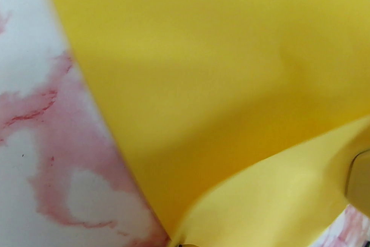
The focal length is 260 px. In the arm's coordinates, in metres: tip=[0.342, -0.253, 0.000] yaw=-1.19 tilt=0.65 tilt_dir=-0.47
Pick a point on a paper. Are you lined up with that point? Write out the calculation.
Paper: at (221, 66)
Spot straight below the gripper: (159, 246)
Gap right in the picture ~ 0.012 m
Gap up in the picture ~ 0.066 m
Picture right, in the arm's axes = (cos(yaw), sin(yaw)) = (cos(-1.19), sin(-1.19)) = (0.372, -0.928)
Picture up, in the arm's axes = (-sin(yaw), cos(yaw)) = (0.928, 0.372)
Move = gap right * picture right + gap up * picture up = 0.012 * (0.372, -0.928) + 0.066 * (0.928, 0.372) = (0.066, 0.013) m
New position = tip + move = (0.342, -0.253) + (0.066, 0.013) = (0.408, -0.240) m
Distance to move = sqrt(0.066**2 + 0.013**2) = 0.067 m
Lined up (within 0.02 m)? 0.067 >= 0.02, so no
